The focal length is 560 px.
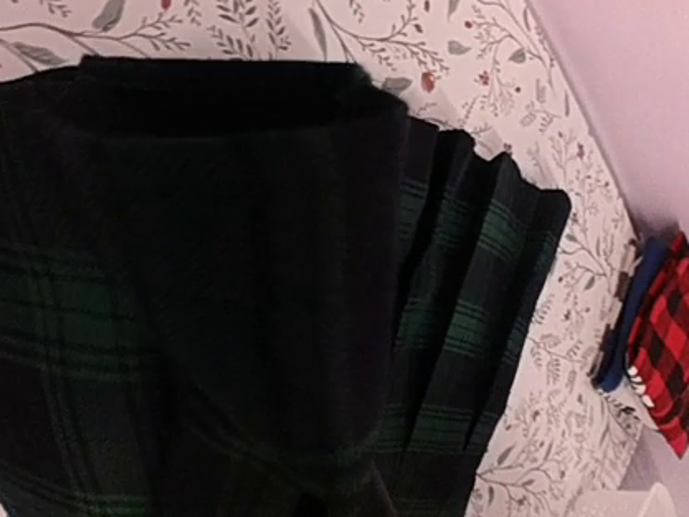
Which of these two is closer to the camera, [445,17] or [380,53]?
[380,53]

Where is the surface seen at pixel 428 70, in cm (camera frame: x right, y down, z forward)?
(6.6, -14.5, 41.5)

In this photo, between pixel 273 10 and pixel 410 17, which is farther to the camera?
pixel 410 17

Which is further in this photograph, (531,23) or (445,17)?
(531,23)

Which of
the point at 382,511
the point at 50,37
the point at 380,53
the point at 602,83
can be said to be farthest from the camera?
the point at 602,83

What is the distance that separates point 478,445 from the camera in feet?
1.528

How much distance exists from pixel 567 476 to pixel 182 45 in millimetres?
650

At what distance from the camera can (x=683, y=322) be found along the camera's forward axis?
64.3 centimetres

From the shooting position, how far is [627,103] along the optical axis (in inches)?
21.98

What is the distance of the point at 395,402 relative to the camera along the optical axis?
40.7cm

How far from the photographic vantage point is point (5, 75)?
234mm

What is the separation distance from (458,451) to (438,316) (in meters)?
0.127

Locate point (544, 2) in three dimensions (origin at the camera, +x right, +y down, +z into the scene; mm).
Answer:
(205, -256, 506)

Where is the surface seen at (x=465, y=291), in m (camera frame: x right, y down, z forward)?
(0.093, 0.026, 0.431)

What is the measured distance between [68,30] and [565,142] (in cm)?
48.5

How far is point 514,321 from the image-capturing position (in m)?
0.479

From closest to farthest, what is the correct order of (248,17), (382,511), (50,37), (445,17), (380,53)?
1. (382,511)
2. (50,37)
3. (248,17)
4. (380,53)
5. (445,17)

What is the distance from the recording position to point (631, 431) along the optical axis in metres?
0.776

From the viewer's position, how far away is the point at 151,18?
0.277 m

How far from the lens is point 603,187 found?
0.621 meters

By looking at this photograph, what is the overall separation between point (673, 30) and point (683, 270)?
323mm

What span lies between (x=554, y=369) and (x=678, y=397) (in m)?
0.230

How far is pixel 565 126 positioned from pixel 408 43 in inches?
9.50
